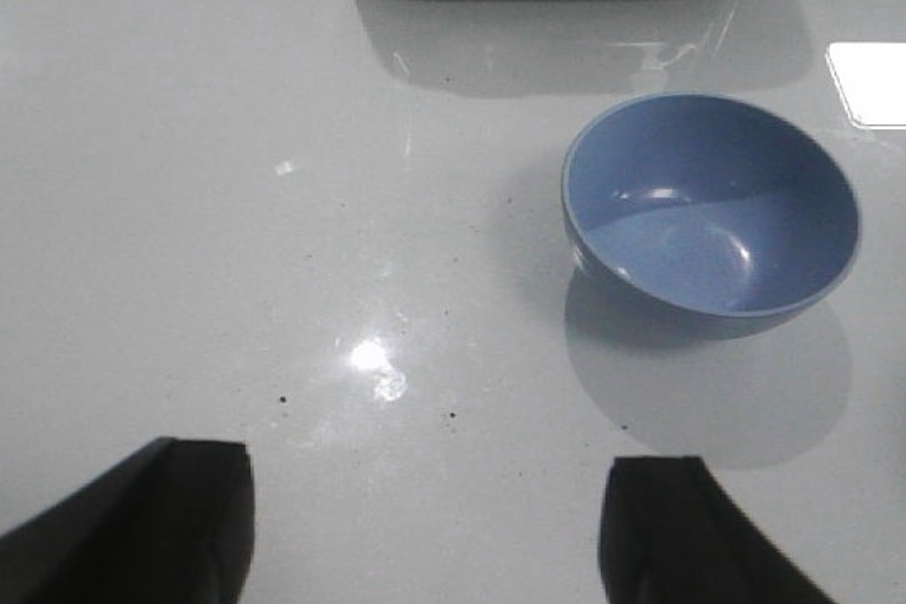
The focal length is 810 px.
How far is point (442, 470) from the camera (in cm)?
35.3
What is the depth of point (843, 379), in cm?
38.3
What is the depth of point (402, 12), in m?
0.528
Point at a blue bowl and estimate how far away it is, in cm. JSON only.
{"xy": [711, 213], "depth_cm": 42.8}
